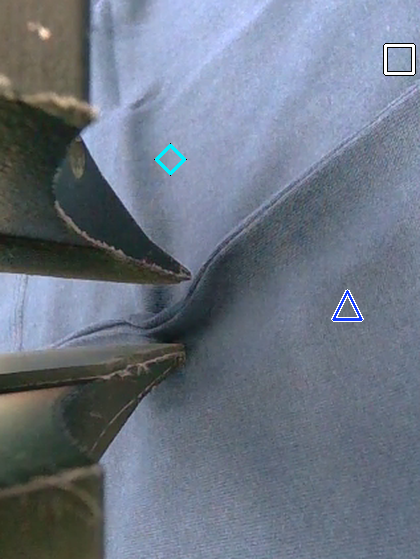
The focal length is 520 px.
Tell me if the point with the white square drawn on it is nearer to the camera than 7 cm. no
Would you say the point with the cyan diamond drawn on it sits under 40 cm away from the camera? yes
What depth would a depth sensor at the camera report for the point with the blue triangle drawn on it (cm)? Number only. 11.7
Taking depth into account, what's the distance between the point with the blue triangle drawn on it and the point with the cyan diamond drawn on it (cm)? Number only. 9.3
